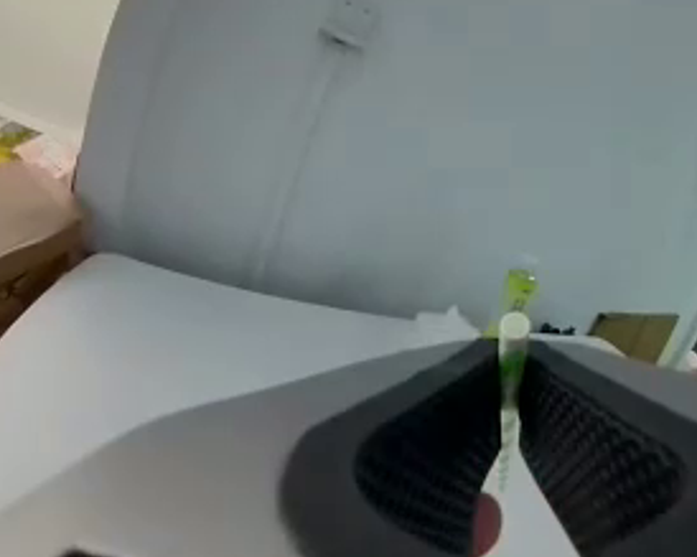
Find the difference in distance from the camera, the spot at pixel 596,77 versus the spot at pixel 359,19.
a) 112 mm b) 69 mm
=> a
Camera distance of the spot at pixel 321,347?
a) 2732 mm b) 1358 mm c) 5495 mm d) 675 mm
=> d
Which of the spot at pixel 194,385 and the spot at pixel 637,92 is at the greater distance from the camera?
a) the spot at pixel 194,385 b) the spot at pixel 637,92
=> b
